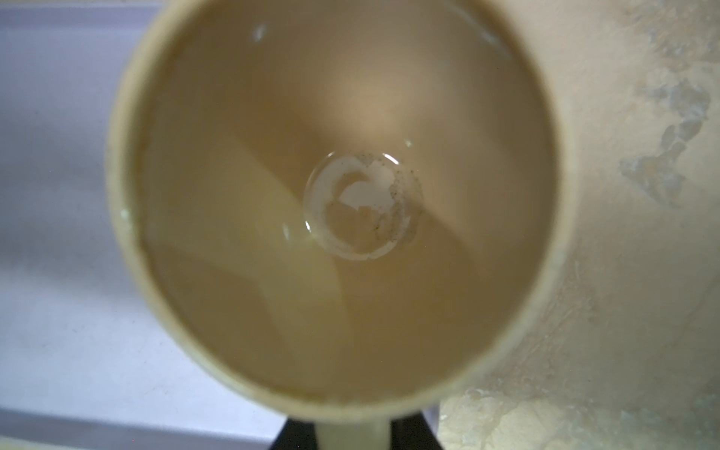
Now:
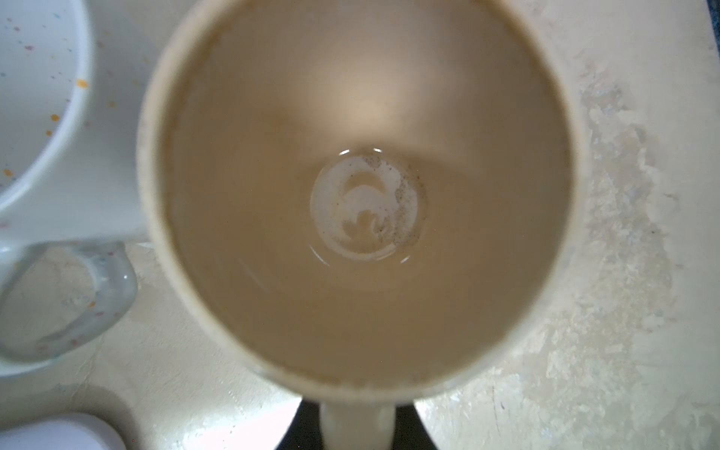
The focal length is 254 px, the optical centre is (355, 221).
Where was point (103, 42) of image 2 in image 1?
out of view
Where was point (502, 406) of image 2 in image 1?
out of view
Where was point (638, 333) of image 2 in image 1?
out of view
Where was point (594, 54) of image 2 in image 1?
out of view
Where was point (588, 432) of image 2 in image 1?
out of view
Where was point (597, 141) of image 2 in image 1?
out of view
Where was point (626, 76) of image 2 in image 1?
out of view
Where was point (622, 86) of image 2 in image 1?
out of view
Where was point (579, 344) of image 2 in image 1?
out of view
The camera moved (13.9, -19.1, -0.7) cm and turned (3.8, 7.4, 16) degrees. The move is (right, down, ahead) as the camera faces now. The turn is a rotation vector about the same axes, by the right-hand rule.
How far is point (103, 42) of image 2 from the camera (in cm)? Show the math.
Match in image 1: out of view, so can't triangulate
Depth ≈ 6.7 cm
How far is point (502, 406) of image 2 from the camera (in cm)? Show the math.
Match in image 1: out of view, so can't triangulate
Depth ≈ 16.2 cm
